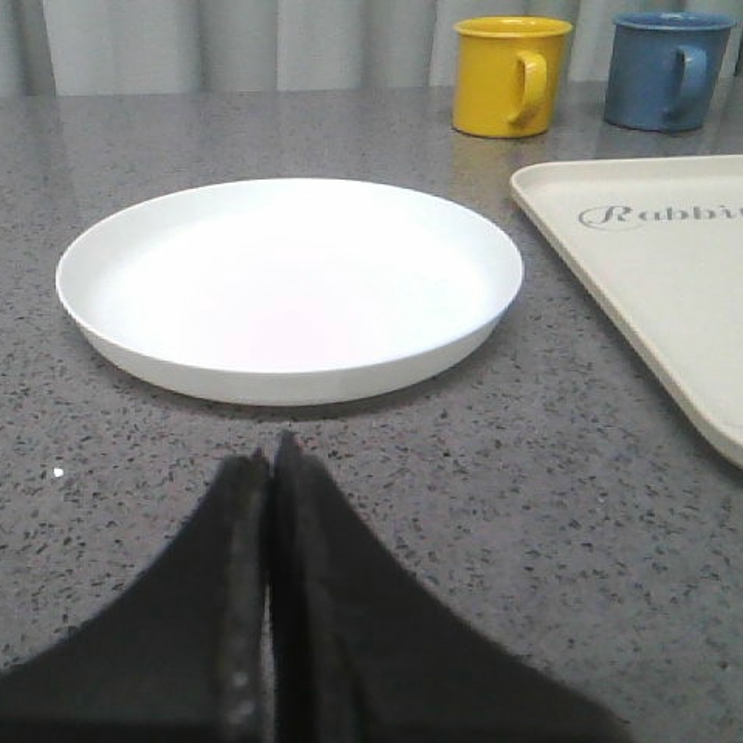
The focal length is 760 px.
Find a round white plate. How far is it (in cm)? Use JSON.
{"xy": [288, 282], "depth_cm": 33.4}
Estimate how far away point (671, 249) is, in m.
0.35
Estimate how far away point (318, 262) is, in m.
0.35
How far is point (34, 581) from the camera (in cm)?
18.8
